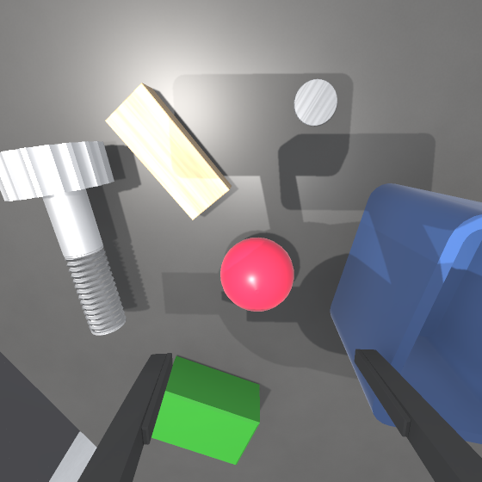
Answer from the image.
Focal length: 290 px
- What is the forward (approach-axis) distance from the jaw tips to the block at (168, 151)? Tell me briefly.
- Still 2.0 in.
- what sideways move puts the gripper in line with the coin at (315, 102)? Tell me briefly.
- 1.2 in to the right, more or less.
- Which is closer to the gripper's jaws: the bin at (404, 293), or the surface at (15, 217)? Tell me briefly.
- Should be the bin at (404, 293).
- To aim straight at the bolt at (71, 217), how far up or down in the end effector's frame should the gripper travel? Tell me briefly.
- 2.0 in up.
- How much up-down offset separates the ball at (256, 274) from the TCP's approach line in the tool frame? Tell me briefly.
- Roughly 1.0 in up.
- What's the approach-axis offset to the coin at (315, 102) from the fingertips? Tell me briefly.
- 2.1 in.
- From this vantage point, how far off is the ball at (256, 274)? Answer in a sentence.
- I'd say 5.5 in.
